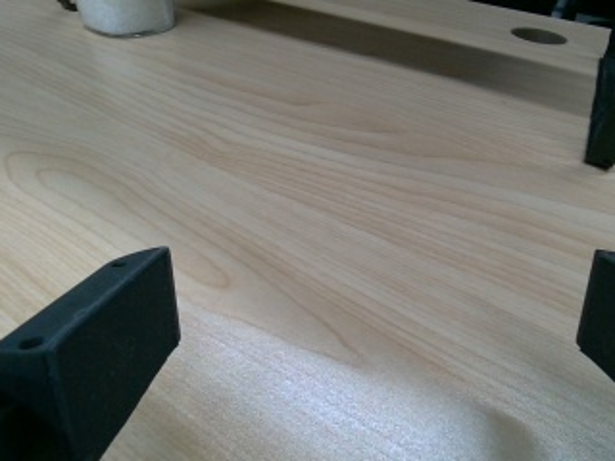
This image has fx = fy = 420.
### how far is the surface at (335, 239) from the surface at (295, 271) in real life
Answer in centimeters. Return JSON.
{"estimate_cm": 2.8}

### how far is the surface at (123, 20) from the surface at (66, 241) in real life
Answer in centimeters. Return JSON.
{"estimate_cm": 28.8}

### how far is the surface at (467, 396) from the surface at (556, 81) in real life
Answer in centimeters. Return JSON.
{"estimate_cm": 34.2}

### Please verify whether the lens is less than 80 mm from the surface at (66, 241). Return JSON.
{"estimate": false}

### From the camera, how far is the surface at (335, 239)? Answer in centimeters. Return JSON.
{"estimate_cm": 19.5}

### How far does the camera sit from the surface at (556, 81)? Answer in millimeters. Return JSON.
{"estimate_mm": 362}

